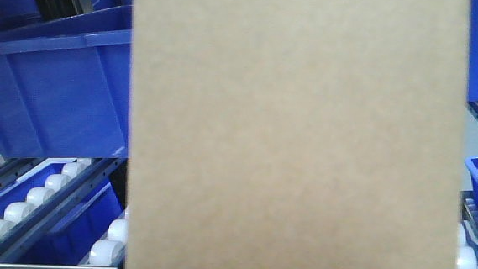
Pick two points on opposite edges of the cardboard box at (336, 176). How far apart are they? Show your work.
Physical size ≈ 5.7 cm
Edges: (128, 171), (459, 180)
Size in the image = sqrt((459 - 128)^2 + (180 - 171)^2) = 331 px
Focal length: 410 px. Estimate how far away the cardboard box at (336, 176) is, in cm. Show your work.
Distance from the camera = focal length * physical size / size in the image = 410 * 5.7 / 331 = 7.1 cm
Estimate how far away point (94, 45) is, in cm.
49.7
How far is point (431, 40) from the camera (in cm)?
7.0
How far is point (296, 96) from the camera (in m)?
0.07
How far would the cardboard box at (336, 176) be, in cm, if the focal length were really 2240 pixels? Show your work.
Distance from the camera = focal length * physical size / size in the image = 2240 * 5.7 / 331 = 38.6 cm
